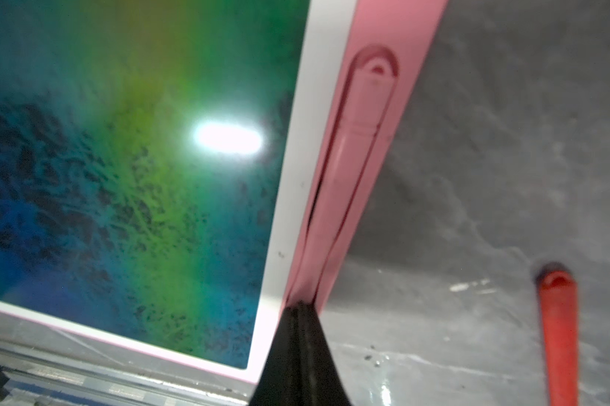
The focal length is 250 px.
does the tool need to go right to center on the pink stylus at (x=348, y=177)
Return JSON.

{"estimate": true}

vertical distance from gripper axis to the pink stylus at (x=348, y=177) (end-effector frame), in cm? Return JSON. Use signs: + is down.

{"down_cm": -5.9}

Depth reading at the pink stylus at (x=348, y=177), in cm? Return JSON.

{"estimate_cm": 6.5}

